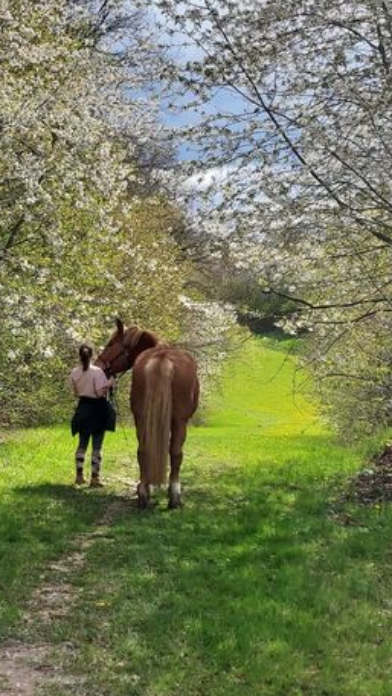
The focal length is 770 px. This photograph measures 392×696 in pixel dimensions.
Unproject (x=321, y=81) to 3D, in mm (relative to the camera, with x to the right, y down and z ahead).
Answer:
(1638, -3494, 10219)

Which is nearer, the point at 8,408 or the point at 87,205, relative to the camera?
the point at 87,205

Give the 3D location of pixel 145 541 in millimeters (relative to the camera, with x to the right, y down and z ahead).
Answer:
(-579, 2218, 8762)

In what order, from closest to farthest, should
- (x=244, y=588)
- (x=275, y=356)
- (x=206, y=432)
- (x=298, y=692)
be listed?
(x=298, y=692)
(x=244, y=588)
(x=206, y=432)
(x=275, y=356)

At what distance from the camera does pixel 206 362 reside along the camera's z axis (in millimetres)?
32910

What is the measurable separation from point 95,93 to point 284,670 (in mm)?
15428

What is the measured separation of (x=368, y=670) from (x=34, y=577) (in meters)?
3.25

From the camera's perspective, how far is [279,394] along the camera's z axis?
55.2 m

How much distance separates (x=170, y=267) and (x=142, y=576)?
18061mm

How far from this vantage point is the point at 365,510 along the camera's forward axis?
34.6 feet

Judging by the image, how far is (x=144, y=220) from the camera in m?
26.0

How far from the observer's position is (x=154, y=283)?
23.8 metres

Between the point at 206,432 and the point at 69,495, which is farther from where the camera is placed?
the point at 206,432

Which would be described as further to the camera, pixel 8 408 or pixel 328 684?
pixel 8 408

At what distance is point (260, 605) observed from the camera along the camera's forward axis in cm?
665

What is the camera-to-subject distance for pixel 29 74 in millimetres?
13458

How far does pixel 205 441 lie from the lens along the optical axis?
74.3 feet

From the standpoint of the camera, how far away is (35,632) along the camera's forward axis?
19.4ft

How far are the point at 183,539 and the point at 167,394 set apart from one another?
6.32 feet

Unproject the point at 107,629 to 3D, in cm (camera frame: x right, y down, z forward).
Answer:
(-71, 227, 612)

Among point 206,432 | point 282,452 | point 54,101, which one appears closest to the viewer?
point 54,101

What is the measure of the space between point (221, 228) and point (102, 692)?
8.23 metres

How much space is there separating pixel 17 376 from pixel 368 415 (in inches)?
384
